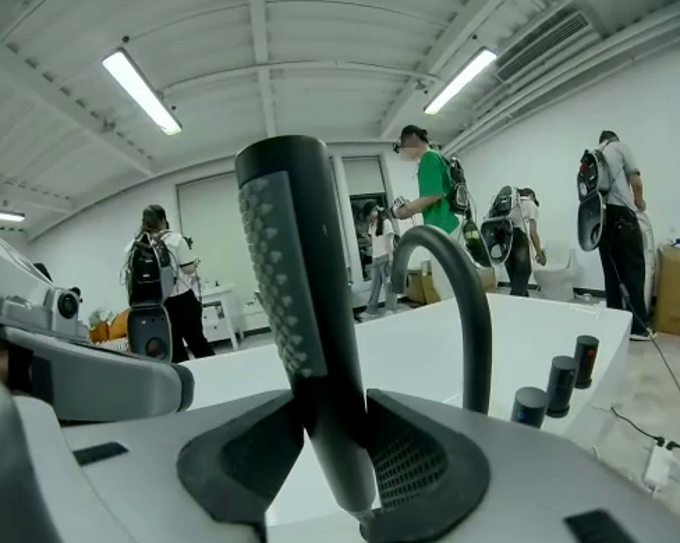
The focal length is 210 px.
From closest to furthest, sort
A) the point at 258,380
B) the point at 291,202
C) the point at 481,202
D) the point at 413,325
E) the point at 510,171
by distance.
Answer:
the point at 291,202 → the point at 258,380 → the point at 413,325 → the point at 510,171 → the point at 481,202

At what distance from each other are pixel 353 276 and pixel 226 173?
270.7 cm

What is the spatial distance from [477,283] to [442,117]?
4101mm

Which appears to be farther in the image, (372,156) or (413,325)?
(372,156)

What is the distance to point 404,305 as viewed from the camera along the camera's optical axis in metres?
3.23

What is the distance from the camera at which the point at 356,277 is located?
3528 mm

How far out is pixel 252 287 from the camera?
10.547ft

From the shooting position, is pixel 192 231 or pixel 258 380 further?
pixel 192 231

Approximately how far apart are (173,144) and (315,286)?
12.326 feet

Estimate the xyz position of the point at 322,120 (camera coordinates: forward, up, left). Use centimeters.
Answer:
(279.4, 225.9, 24.9)

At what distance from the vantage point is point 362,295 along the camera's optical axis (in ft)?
11.13

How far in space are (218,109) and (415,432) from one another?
3.24 meters

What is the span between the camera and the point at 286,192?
2.67 inches

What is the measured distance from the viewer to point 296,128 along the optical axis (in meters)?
2.87

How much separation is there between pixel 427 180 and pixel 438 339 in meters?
1.14

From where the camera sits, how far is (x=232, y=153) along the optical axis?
2788 millimetres

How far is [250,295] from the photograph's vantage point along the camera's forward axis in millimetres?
3208

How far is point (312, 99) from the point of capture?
7.597 feet

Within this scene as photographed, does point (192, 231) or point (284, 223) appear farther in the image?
point (192, 231)

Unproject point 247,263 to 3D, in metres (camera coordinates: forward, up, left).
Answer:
(3.181, 0.134, 1.470)

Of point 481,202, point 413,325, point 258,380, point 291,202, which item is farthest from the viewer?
point 481,202

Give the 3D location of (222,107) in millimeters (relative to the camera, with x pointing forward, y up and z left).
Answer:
(2037, 2034, 1418)

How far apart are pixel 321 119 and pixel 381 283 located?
2.59 m
